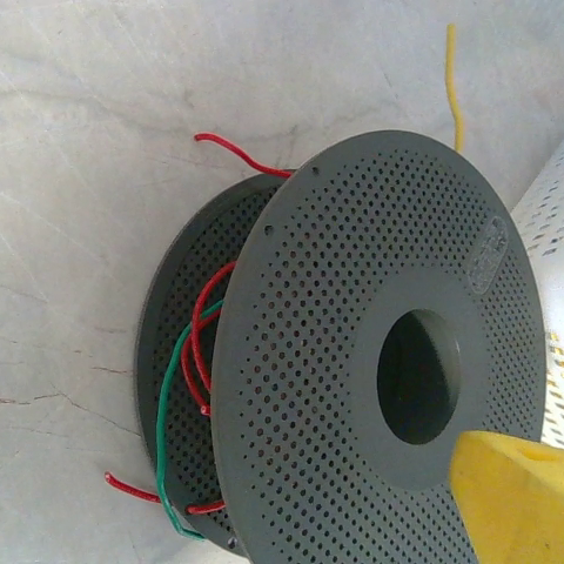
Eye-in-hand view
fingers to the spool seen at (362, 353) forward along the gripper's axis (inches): 3
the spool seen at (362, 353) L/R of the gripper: right
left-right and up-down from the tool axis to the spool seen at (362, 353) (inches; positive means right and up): (2, -1)
